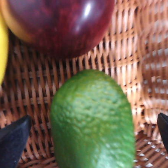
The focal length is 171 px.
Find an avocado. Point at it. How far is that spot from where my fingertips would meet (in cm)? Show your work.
Where the fingertips would meet: pixel (96, 118), depth ~ 12.3 cm
Avocado: pixel (92, 127), depth ~ 9.7 cm
Forward = object depth - fingertip depth = 9.7 - 12.3 = -2.6 cm
Right of the fingertips ~ -0.3 cm
Down from the fingertips ~ -0.1 cm
Straight-line distance = sqrt(forward**2 + right**2 + down**2) = sqrt((-2.6)**2 + (-0.3)**2 + (-0.1)**2) = 2.6 cm
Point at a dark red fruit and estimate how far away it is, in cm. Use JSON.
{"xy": [58, 17], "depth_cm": 8.6}
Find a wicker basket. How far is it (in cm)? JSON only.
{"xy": [167, 54], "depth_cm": 12.7}
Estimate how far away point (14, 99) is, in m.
0.142
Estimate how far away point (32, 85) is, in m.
0.143
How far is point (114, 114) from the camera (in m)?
0.101
